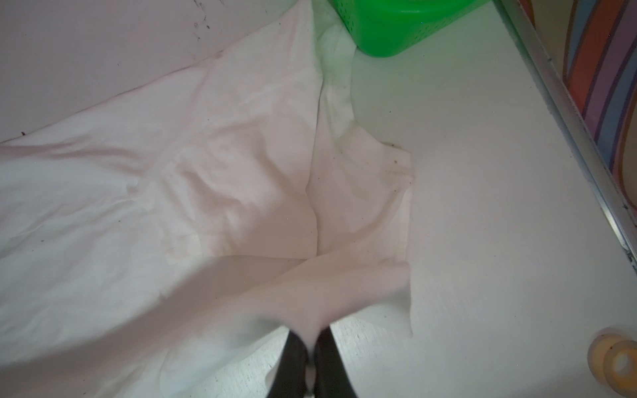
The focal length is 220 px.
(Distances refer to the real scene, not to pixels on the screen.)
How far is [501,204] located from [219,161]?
30.1 cm

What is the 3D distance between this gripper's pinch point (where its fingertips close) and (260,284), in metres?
0.15

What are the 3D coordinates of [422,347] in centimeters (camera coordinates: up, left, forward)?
(-14.1, -11.6, 22.3)

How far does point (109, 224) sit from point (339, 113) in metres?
0.28

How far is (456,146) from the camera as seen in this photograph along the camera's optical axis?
0.772 feet

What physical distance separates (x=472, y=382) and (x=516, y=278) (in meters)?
0.10

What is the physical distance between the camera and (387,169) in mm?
237

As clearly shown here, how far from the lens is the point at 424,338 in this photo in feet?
0.73

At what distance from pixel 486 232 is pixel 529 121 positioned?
119mm

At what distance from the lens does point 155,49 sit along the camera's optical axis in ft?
0.87

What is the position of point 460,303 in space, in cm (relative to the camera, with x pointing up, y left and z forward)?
(-10.0, -15.4, 22.4)

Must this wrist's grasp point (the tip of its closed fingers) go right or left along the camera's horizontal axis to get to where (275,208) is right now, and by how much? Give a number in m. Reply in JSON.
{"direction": "left", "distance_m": 0.033}

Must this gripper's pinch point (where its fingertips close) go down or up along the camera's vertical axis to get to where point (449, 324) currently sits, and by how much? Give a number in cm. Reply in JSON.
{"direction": "down", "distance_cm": 6.9}

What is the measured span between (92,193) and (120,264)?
0.275 ft

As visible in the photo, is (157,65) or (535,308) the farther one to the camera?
(157,65)

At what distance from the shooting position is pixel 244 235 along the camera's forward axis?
0.24m

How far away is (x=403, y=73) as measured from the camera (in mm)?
244

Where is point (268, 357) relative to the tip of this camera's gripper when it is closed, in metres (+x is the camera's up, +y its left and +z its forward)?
(-0.104, 0.039, 0.137)

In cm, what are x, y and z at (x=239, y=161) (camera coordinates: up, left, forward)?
(3.8, 7.5, 24.7)

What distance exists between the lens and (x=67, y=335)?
0.24 meters

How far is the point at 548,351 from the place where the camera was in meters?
0.22

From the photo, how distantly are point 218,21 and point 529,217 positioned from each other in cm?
39.3

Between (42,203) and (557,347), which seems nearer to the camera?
(557,347)

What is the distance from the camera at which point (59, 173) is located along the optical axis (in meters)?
0.26
